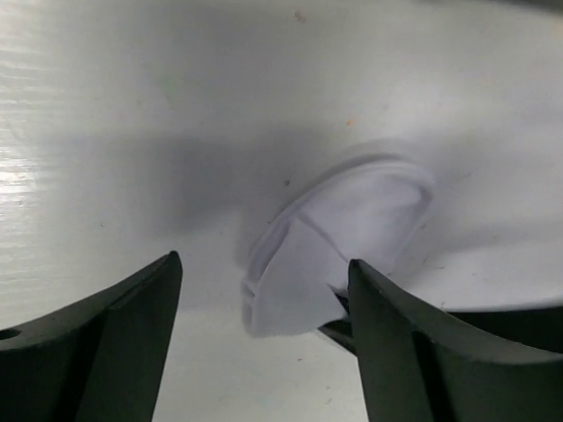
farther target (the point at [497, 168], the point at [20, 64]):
point at [497, 168]
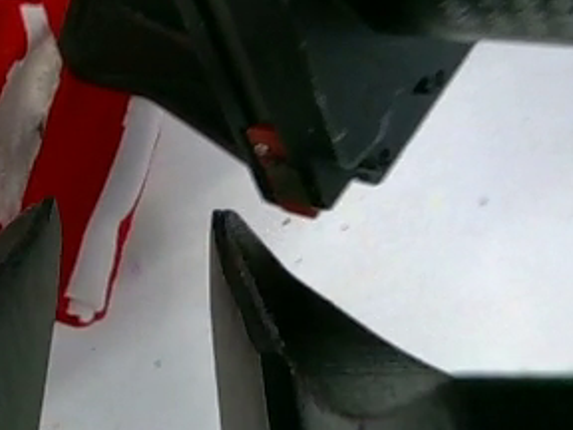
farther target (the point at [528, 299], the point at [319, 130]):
point at [528, 299]
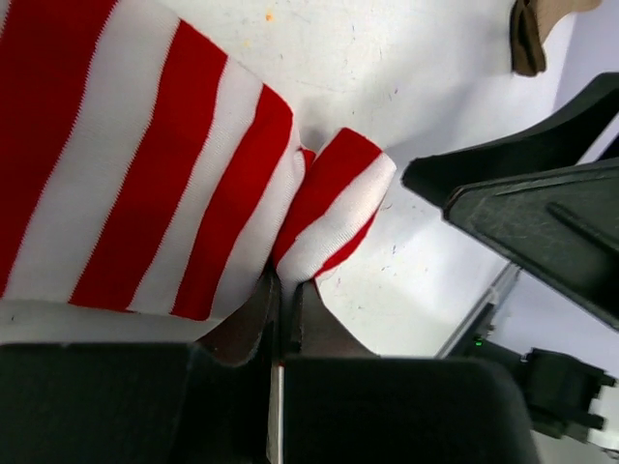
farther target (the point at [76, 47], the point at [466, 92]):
point at [466, 92]
